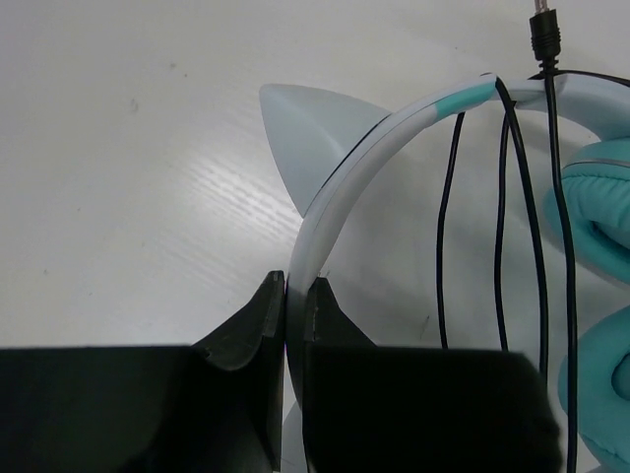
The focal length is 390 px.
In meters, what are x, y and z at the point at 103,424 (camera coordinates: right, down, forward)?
(-0.017, 0.014, 0.030)

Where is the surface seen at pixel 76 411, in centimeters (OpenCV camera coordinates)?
(-1.9, 1.4, 3.1)

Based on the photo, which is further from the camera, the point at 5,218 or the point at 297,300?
the point at 5,218

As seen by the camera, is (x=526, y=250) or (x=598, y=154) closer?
(x=598, y=154)

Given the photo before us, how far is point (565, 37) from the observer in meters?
0.213

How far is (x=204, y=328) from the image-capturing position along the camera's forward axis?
229 millimetres

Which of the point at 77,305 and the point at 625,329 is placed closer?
the point at 625,329

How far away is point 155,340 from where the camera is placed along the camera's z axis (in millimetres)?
231

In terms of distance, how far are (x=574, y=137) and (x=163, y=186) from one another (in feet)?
0.774

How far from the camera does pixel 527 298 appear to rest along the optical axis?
0.716 feet

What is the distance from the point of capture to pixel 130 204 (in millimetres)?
229

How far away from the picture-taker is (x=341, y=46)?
22.0cm

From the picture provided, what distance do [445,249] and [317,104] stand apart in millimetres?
124

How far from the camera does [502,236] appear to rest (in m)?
0.217

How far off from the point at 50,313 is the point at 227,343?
0.212 m

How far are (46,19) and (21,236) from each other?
131mm

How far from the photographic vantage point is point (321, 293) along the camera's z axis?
0.385 feet

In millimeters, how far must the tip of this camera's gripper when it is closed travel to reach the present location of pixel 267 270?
80

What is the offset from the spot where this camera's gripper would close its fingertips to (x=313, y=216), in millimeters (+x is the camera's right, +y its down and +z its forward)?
(6, -24, -25)

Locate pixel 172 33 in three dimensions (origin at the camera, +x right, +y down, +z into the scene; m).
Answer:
(-0.084, -0.121, 0.225)

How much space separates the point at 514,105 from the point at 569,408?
0.118m

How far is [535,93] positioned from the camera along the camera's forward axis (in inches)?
5.19

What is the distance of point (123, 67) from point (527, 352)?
28.8cm

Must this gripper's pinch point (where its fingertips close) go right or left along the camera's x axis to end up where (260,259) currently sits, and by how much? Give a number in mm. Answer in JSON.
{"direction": "left", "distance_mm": 26}

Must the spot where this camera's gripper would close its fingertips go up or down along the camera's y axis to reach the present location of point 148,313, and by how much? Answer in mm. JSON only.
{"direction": "down", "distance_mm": 28}
